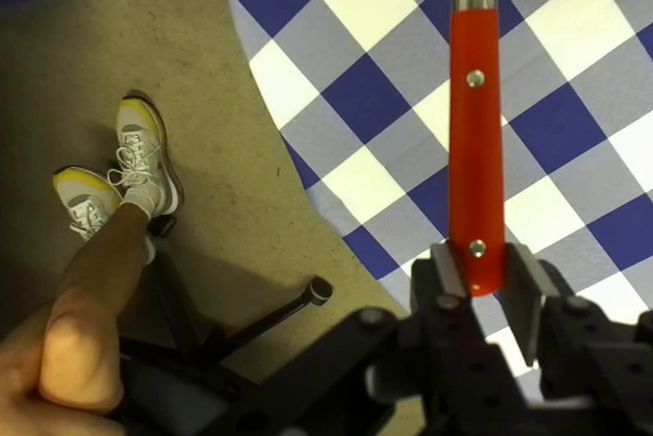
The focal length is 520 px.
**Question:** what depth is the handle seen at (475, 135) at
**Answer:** 16.4 cm

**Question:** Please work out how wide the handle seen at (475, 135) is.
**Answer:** 1.6 cm

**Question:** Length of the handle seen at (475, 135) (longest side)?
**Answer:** 9.0 cm

